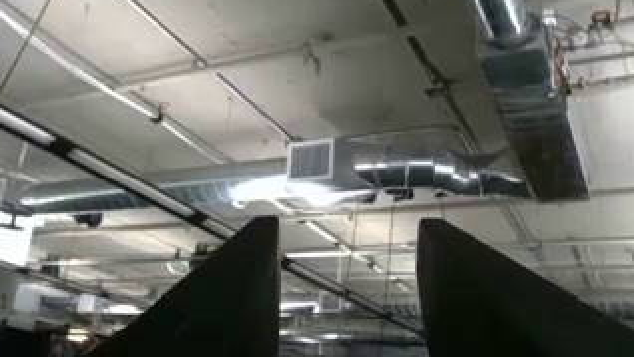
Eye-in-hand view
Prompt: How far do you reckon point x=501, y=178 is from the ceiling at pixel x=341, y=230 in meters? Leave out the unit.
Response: 1.60

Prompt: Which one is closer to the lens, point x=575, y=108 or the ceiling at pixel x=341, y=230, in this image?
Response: point x=575, y=108

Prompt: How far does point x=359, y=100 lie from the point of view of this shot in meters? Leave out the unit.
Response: 3.77

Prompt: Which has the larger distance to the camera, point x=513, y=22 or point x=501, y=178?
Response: point x=501, y=178

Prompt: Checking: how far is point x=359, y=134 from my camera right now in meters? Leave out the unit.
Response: 4.16

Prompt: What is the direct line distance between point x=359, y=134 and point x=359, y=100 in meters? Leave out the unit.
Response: 0.42

